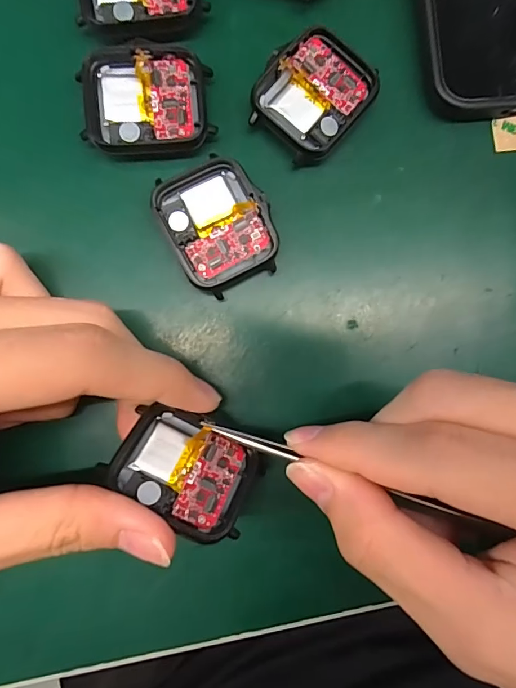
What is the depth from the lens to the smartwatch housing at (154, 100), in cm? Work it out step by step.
Edges: (76, 76), (211, 76)
True size across the line of sight ~ 5.1 cm
Apparent size = 211 - 76 = 135 px
Focal length ~ 430 px
Distance from the camera = focal length * true size / apparent size = 430 * 5.1 / 135 = 16.2 cm
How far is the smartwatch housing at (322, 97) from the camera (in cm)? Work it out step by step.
Edges: (332, 33), (250, 125)
True size across the line of sight ~ 4.8 cm
Apparent size = sqrt((332 - 250)**2 + (125 - 33)**2) = 123 px
Distance from the camera = focal length * true size / apparent size = 430 * 4.8 / 123 = 16.8 cm
